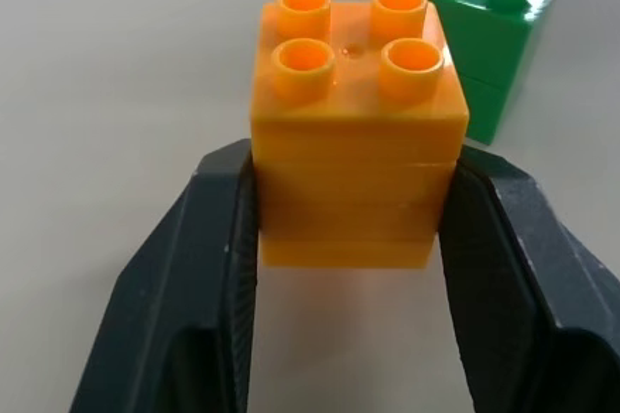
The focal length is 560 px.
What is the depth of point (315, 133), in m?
0.083
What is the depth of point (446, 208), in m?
0.093
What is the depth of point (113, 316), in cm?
6.3
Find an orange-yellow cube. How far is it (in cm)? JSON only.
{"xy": [355, 129], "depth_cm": 8.2}
